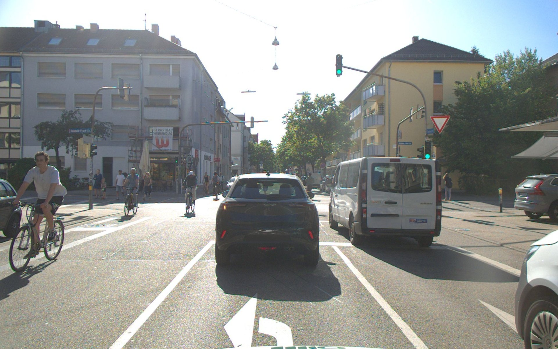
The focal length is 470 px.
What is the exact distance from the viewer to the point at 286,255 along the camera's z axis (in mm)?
8735

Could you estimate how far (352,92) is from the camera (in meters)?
61.4

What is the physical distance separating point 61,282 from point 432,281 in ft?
17.9

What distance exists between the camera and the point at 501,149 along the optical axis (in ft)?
120

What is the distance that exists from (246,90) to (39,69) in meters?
19.7

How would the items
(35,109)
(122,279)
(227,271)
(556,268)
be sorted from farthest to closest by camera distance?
1. (35,109)
2. (227,271)
3. (122,279)
4. (556,268)

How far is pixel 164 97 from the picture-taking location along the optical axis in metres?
44.9

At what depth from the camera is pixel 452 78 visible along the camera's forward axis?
45.2 metres

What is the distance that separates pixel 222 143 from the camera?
235ft

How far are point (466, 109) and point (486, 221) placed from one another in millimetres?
24796

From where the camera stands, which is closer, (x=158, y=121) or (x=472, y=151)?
(x=472, y=151)

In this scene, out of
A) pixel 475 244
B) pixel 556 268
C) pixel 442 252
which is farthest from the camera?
pixel 475 244

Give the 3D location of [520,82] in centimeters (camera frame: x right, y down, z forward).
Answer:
(2269, -817, 4502)

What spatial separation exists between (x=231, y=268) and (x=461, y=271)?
384 cm

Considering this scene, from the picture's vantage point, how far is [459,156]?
39.0m

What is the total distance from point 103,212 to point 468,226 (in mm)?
14252

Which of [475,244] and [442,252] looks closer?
[442,252]

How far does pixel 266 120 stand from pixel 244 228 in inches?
1210

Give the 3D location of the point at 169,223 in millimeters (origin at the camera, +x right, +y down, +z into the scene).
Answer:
(-3633, 1585, 14980)

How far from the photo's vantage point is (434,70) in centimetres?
4554

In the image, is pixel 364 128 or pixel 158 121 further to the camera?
pixel 364 128

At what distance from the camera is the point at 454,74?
45.3 m

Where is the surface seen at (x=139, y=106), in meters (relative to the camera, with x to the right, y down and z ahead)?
(-13.74, -5.91, 44.72)
